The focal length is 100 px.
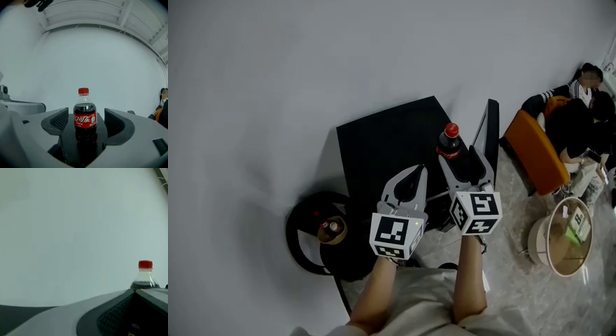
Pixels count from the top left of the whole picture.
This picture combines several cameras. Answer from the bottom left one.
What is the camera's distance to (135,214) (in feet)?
2.314

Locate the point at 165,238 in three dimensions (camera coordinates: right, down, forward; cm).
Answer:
(110.5, -17.4, 106.3)

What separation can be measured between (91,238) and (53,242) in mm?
176

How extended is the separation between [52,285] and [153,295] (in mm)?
390

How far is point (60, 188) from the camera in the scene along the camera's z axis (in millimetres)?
425

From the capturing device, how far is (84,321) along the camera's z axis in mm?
64

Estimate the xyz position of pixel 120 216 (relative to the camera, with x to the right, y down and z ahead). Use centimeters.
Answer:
(22.7, -24.1, 61.4)

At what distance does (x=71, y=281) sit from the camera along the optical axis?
0.447m

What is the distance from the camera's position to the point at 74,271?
0.454 metres

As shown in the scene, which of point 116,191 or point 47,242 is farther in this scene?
point 116,191

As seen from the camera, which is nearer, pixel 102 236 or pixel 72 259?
pixel 72 259

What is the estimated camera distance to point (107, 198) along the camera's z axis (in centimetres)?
55.8

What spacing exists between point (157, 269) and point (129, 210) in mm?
730

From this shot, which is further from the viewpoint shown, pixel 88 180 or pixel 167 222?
pixel 167 222

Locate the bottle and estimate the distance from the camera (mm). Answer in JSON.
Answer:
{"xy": [146, 272], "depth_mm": 158}

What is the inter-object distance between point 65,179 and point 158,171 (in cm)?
176.4

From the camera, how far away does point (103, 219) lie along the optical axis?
0.541 metres

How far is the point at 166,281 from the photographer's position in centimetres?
101.5
